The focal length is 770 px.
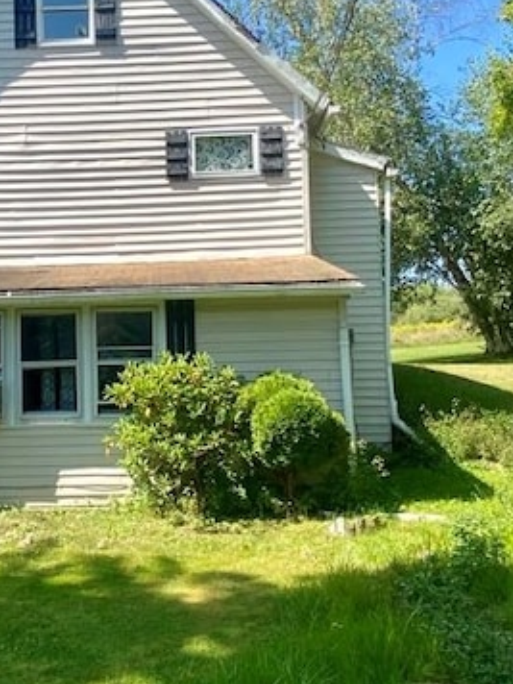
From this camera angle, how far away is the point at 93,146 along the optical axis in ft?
36.4

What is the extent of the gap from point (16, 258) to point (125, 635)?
6792mm

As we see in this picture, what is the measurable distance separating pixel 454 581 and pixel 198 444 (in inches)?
140

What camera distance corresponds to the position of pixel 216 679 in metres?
4.30

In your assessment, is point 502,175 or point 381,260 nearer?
point 381,260

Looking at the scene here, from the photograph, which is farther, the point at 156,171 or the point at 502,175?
the point at 502,175

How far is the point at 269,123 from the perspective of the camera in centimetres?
1142

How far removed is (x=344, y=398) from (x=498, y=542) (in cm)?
375

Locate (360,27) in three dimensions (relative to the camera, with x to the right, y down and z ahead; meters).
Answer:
(2.72, -8.57, 21.29)

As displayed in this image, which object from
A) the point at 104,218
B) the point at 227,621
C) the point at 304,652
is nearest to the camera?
the point at 304,652

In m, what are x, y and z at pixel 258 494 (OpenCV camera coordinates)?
(-0.03, 1.77, 9.30)

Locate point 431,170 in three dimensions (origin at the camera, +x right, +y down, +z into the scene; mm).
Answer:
(4964, -5092, 23506)

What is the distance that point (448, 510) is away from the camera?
30.0ft

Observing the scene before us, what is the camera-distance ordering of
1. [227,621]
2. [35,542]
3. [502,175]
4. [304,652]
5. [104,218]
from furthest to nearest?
1. [502,175]
2. [104,218]
3. [35,542]
4. [227,621]
5. [304,652]

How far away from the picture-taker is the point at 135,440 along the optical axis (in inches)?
353

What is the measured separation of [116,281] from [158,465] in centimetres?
248

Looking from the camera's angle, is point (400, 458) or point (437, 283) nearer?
point (400, 458)

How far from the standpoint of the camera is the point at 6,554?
786 centimetres

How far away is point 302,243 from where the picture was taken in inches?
447

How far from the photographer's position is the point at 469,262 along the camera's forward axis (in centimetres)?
2412

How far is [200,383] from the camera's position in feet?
29.5

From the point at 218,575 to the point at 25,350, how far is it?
442cm

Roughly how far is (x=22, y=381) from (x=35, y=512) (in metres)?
1.69
